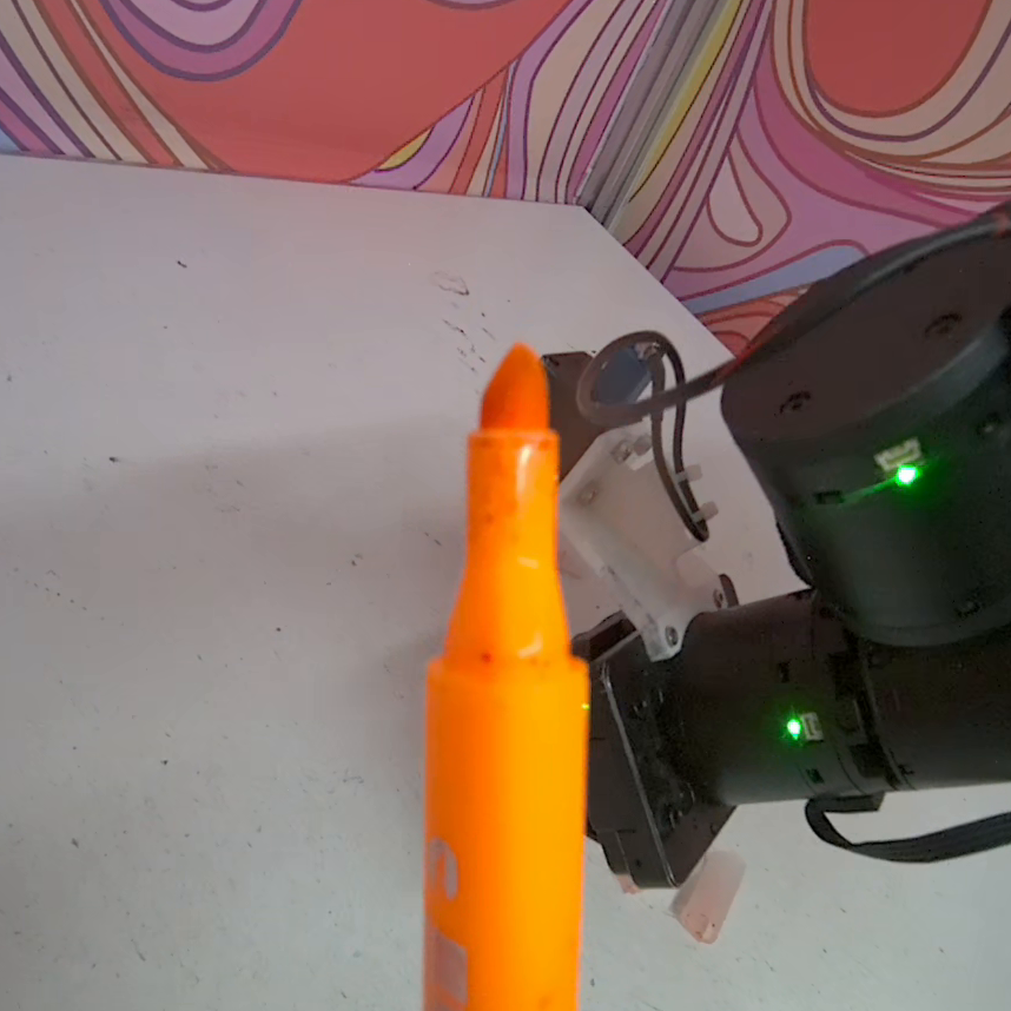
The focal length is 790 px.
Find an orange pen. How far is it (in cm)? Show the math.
Pixel: (473, 962)
Endpoints: (426, 842), (582, 845)
Apparent size = sqrt((582 - 426)^2 + (845 - 842)^2) = 156 px
True size: about 1.3 cm
Depth = focal length * true size / apparent size = 790 * 1.3 / 156 = 6.6 cm
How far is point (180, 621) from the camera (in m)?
0.30
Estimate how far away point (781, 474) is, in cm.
16.0
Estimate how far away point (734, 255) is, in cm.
74.3
